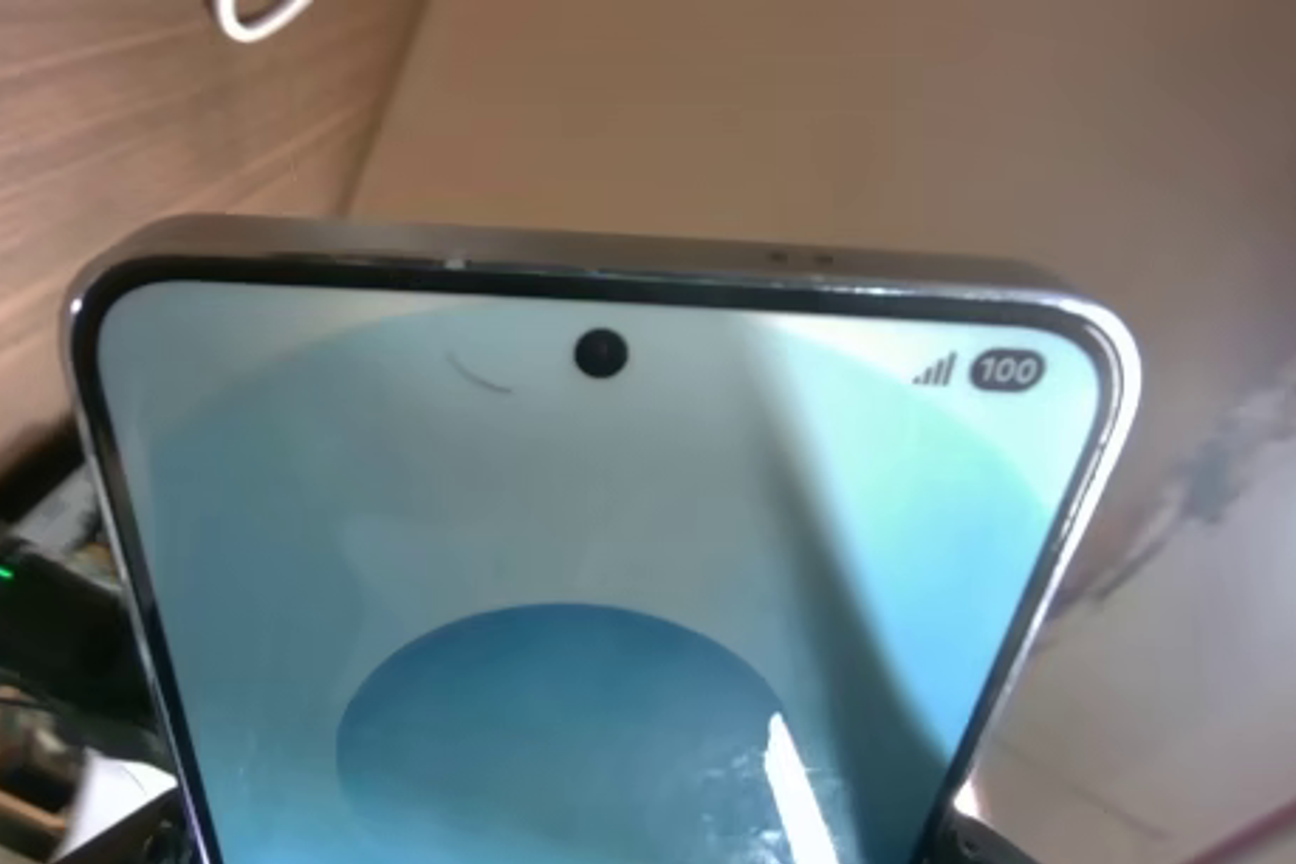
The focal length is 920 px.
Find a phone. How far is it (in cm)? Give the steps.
Location: (597, 512)
Endpoints: (132, 611), (1024, 650)
Apparent span = √((1024 − 132)² + (650 − 611)²) = 893 px
True span ≈ 7.2 cm
Depth = focal length × true span ÷ apparent span = 920 × 7.2 ÷ 893 = 7.4 cm
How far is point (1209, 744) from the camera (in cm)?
157.3
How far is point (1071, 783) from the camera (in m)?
1.68
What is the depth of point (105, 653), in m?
0.43
